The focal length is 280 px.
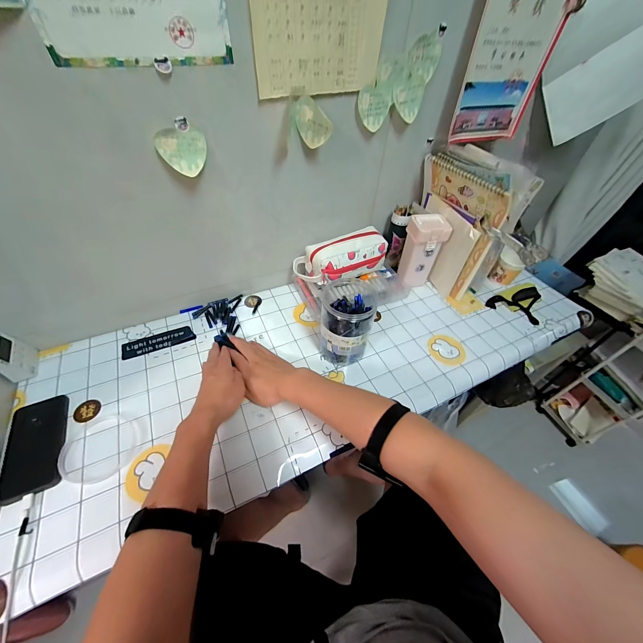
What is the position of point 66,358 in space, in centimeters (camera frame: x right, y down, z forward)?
(-50.5, 7.3, 55.4)

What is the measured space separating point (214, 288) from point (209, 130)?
1.120ft

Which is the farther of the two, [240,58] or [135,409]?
[135,409]

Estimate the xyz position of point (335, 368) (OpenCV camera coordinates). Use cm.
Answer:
(2.7, 9.5, 56.8)

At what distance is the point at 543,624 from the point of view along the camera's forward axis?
0.204 m

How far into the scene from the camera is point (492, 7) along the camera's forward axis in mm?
470

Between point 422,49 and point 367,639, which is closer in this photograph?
point 367,639

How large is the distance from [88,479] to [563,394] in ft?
5.724

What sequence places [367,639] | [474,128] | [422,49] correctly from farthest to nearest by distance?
1. [474,128]
2. [422,49]
3. [367,639]

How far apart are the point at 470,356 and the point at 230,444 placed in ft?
1.685

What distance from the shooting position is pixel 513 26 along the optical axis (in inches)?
19.91

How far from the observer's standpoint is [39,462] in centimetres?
42.2

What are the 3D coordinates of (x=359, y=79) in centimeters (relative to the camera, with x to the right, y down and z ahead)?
(6.4, -40.8, 47.3)

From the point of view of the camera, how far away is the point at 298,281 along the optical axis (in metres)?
0.710

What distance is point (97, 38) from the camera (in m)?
0.328

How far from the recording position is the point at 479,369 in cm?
59.7

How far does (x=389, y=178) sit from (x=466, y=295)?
1.191 feet

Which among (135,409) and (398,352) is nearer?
(135,409)

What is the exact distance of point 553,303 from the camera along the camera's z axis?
0.742 metres

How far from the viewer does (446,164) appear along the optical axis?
59.2 cm

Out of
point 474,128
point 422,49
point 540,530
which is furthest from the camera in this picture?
point 474,128

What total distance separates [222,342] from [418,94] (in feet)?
2.015

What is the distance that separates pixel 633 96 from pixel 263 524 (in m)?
1.394
